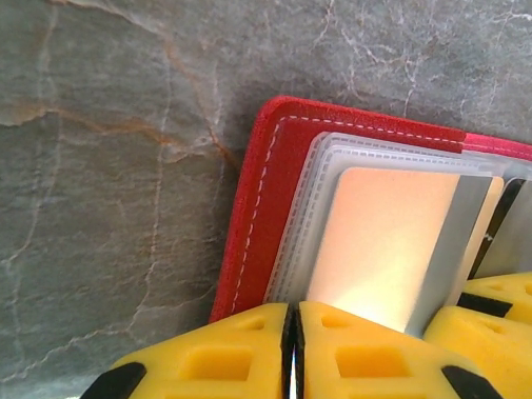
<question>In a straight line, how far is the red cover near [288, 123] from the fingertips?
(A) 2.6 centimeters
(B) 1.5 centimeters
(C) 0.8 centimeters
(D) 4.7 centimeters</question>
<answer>D</answer>
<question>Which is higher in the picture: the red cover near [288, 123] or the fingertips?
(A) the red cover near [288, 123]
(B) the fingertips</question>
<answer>A</answer>
